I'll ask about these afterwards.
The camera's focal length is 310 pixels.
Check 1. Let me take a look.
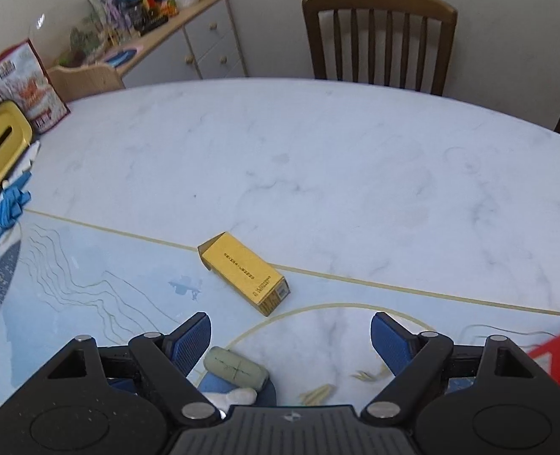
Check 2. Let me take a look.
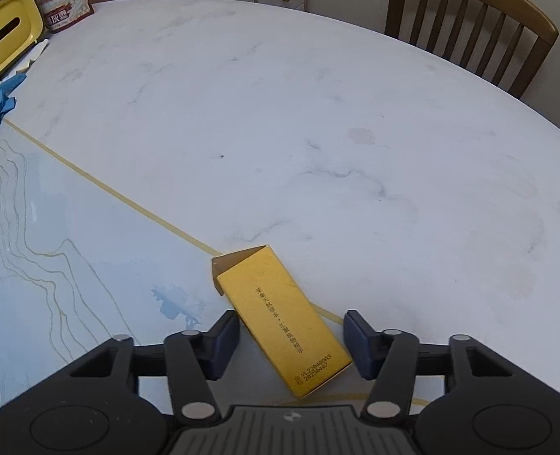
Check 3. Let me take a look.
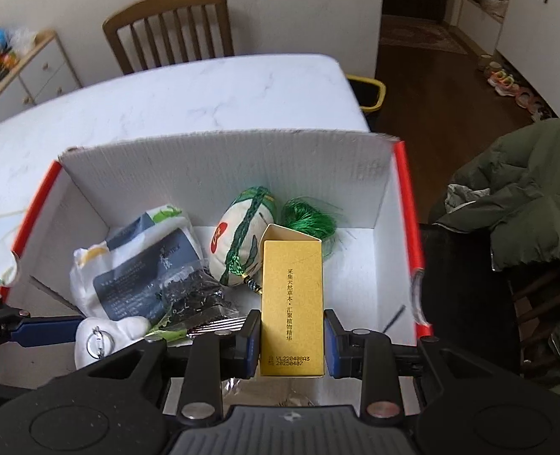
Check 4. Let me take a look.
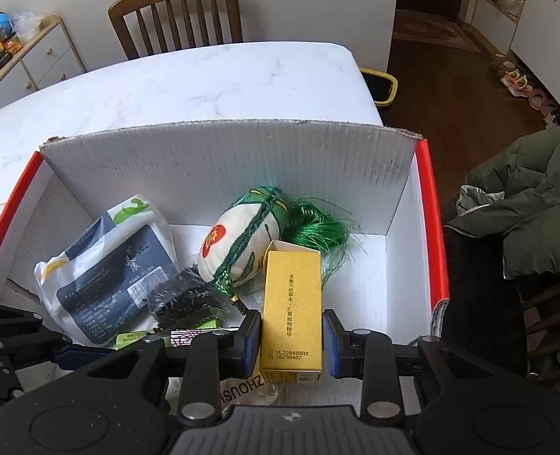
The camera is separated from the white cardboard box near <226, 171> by 204 mm.
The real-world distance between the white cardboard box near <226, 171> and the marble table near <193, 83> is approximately 255 mm.
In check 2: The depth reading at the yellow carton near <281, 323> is 135 mm.
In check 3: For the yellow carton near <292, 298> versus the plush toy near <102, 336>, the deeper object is the plush toy.
